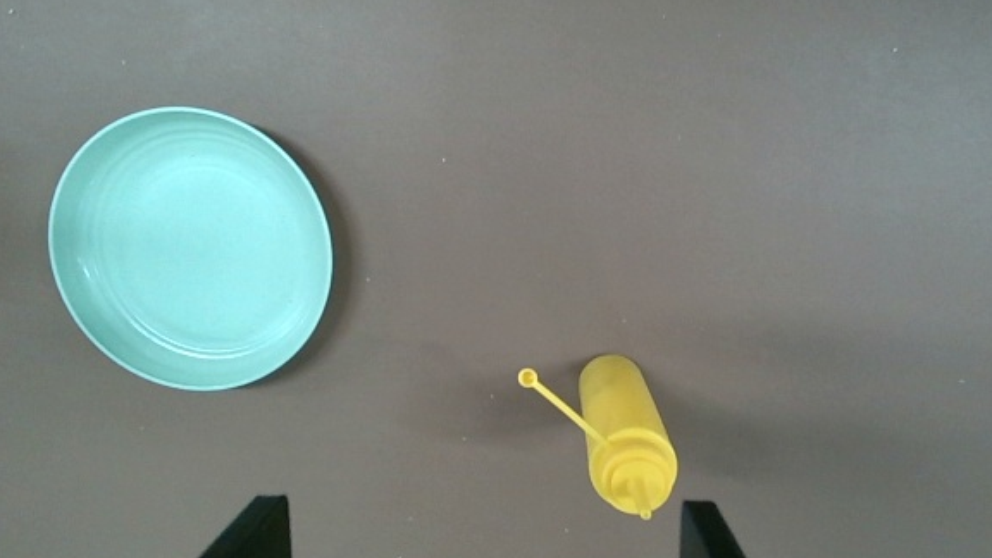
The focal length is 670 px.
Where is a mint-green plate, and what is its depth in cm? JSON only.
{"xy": [192, 241], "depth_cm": 47.7}
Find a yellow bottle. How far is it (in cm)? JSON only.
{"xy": [631, 457], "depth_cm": 34.3}
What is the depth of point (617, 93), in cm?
45.6
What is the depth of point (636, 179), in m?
0.47
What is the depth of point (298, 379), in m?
0.50
